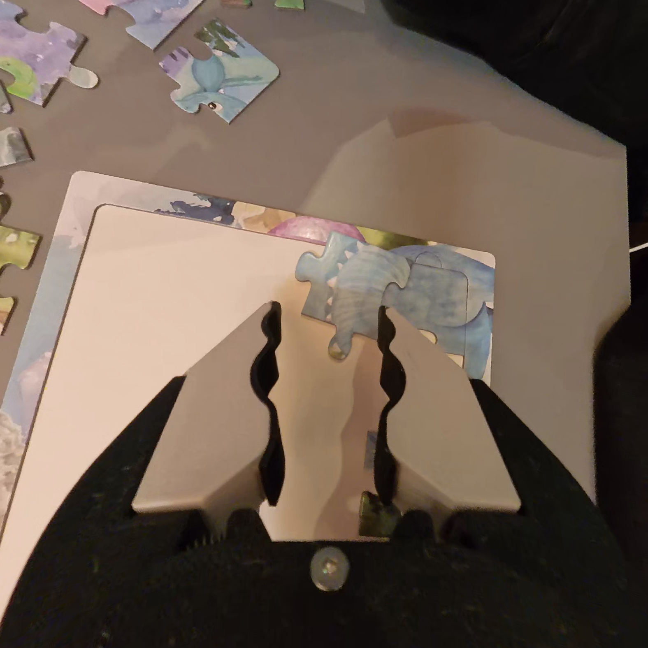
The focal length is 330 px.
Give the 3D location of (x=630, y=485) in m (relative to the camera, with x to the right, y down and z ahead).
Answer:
(0.153, 0.081, 0.155)

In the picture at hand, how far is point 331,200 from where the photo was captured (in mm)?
179

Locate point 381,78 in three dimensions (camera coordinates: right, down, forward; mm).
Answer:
(34, -142, 200)

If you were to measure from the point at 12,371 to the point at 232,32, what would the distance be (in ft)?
0.664

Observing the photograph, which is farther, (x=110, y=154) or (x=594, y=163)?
(x=594, y=163)

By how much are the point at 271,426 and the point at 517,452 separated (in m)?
0.055

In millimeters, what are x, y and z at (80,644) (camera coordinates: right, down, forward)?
(-32, 42, 42)

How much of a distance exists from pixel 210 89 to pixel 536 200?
0.631 ft

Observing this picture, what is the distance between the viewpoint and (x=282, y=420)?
151 mm

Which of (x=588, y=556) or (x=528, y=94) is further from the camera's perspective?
(x=528, y=94)

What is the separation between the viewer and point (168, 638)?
0.042 metres

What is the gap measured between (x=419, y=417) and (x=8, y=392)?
0.166 metres

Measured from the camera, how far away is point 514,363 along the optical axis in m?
0.172

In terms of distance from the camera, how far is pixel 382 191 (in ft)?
0.606

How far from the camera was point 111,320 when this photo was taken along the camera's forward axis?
6.00 inches

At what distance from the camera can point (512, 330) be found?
0.176 m

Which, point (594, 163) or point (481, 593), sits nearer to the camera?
point (481, 593)

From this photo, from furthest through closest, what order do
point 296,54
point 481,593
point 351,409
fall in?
point 296,54 > point 351,409 > point 481,593

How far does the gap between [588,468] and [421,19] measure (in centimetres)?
27.8

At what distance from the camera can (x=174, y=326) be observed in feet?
0.509

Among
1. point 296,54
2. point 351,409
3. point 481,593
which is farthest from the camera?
point 296,54

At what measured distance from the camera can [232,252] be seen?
166 millimetres

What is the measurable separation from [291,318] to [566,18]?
0.204 m
